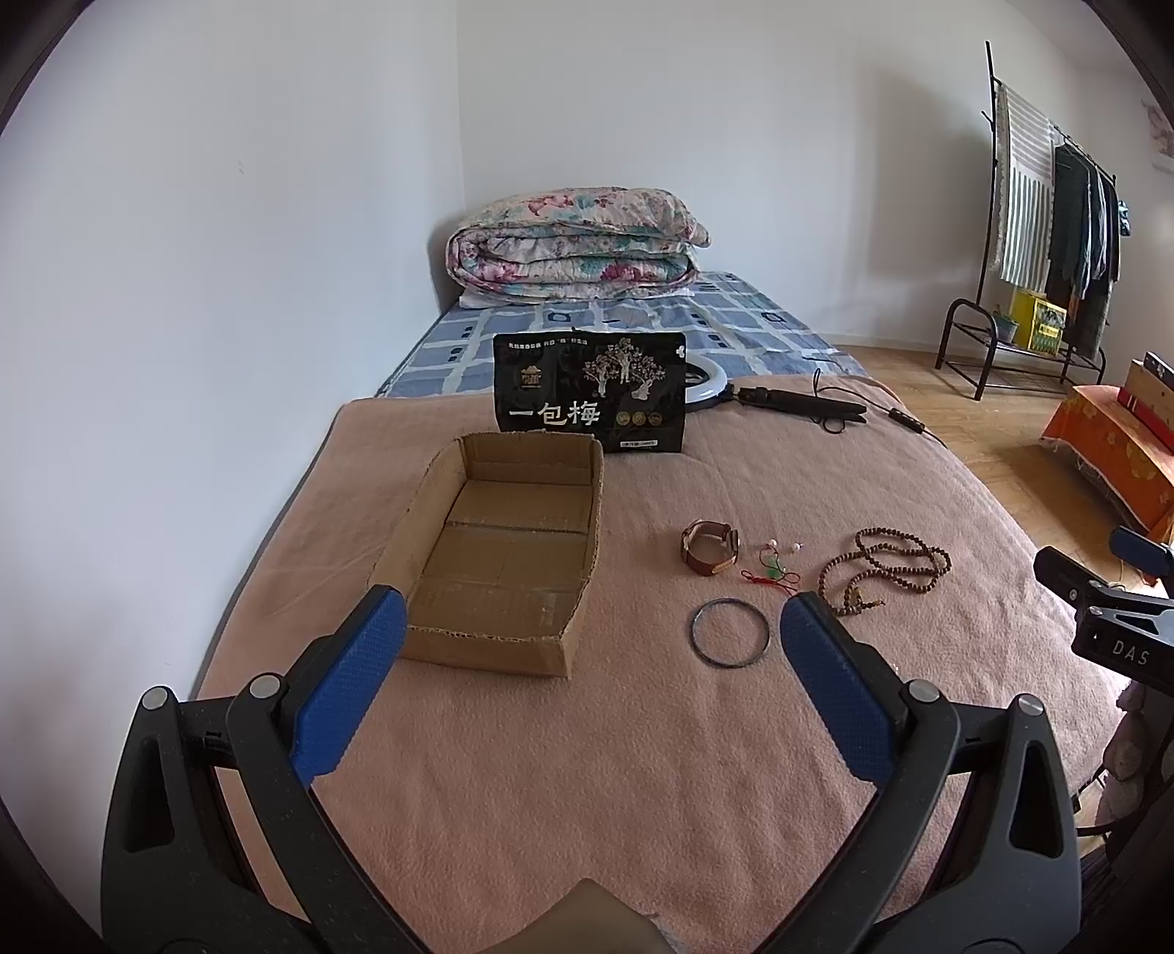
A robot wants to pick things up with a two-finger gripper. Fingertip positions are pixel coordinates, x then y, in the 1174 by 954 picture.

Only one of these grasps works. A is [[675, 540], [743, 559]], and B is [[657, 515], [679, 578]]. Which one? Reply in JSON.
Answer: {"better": "A", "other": "misses"}

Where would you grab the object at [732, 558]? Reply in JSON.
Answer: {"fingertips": [[671, 542], [746, 557]]}

